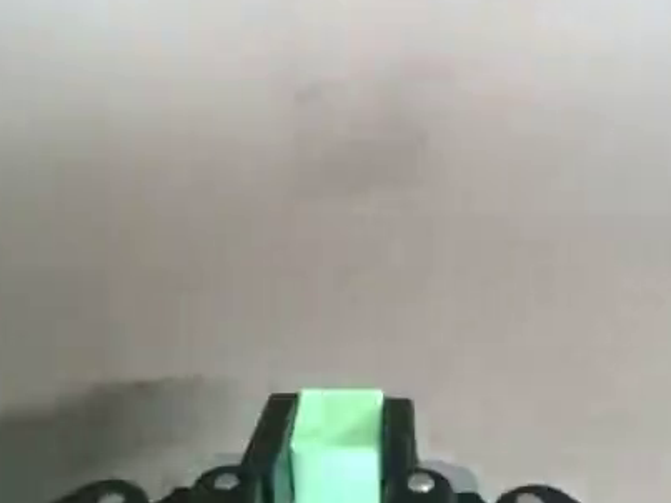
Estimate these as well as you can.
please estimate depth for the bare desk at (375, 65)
around 19.3 centimetres
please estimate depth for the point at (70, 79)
around 18.3 centimetres
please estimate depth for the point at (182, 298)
around 20.7 centimetres
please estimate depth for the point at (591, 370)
around 23.8 centimetres
